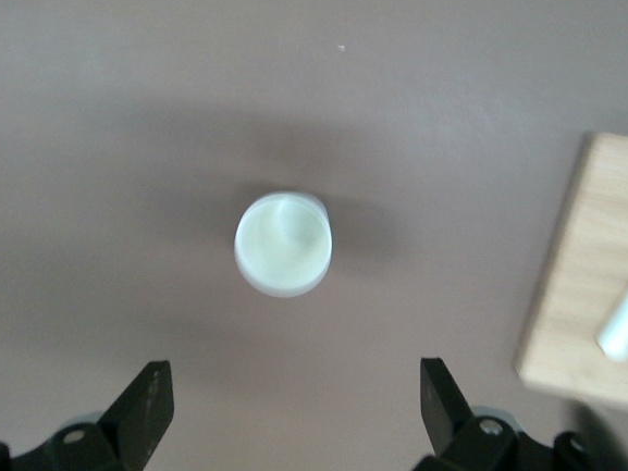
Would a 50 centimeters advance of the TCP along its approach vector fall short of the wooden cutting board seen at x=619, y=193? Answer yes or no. no
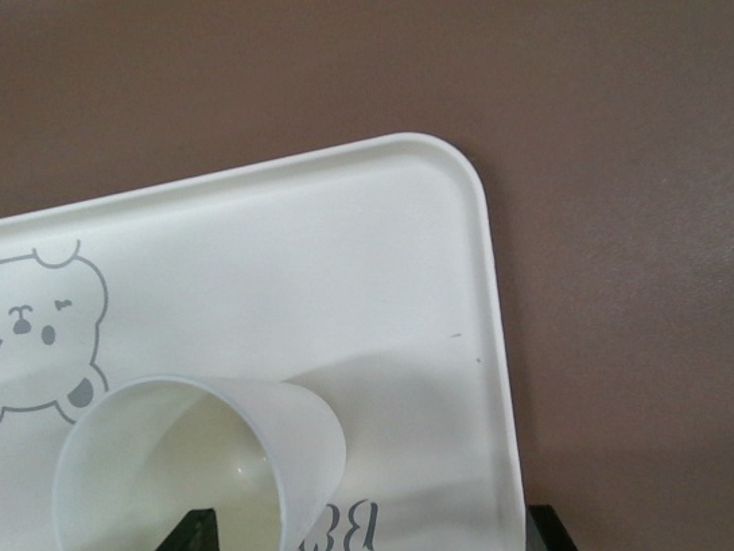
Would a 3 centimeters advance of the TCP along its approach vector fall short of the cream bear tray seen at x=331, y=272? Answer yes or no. yes
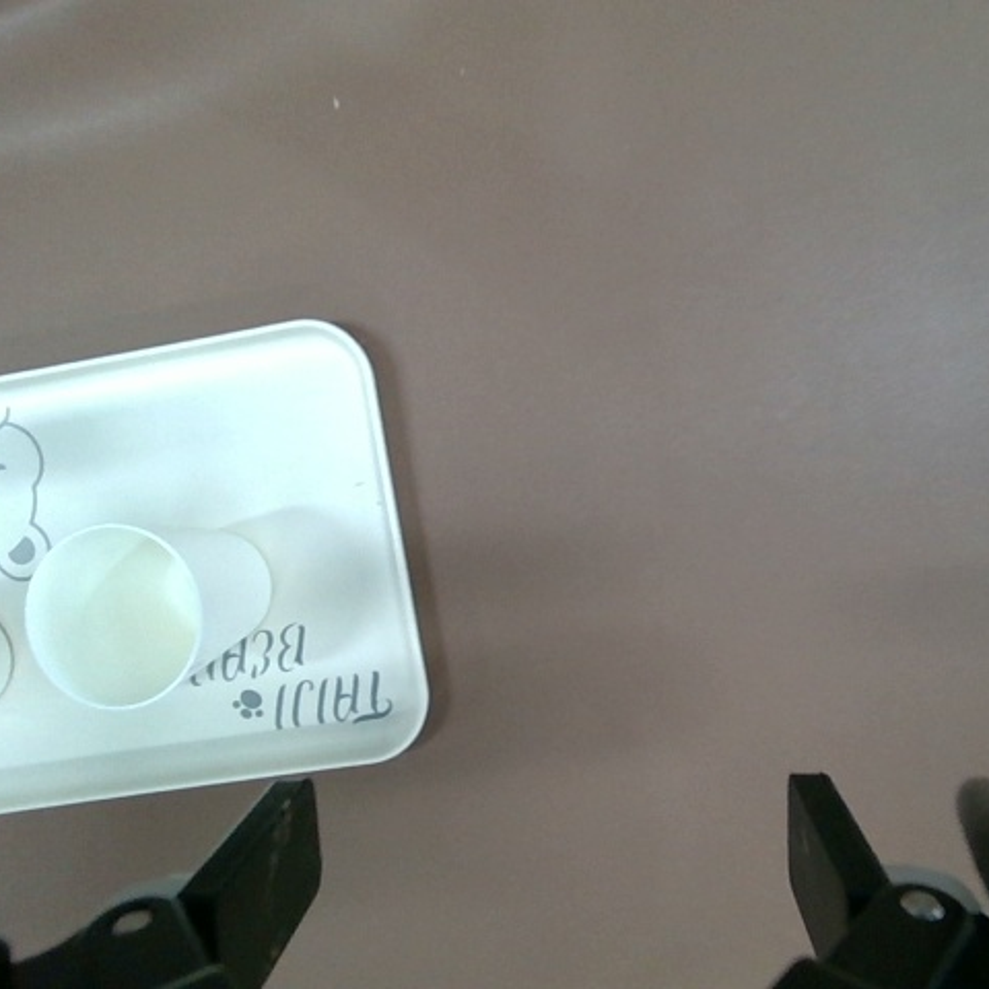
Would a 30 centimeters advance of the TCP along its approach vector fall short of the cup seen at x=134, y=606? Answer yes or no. no
